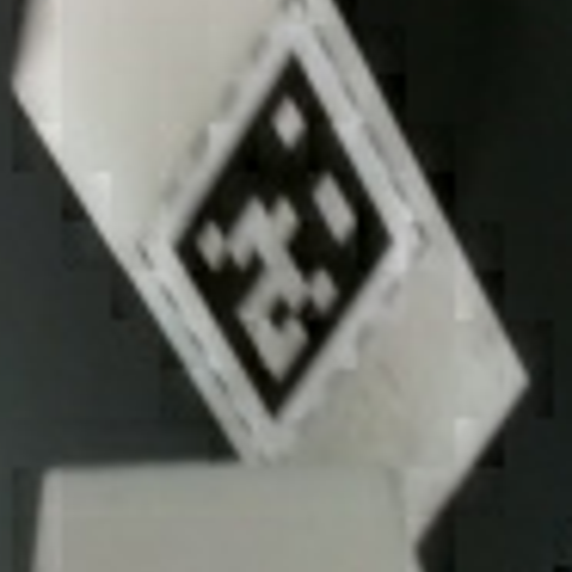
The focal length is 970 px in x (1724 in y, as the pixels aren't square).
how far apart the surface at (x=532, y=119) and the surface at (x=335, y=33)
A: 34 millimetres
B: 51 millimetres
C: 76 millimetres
B

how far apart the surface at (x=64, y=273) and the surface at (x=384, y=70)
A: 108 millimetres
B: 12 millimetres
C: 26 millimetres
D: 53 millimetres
D

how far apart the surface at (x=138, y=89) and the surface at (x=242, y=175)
14 millimetres

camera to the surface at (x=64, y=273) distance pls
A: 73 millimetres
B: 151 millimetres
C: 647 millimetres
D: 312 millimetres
B

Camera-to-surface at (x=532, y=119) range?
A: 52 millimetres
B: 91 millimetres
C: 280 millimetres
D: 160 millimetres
D

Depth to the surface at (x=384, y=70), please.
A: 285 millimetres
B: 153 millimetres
B

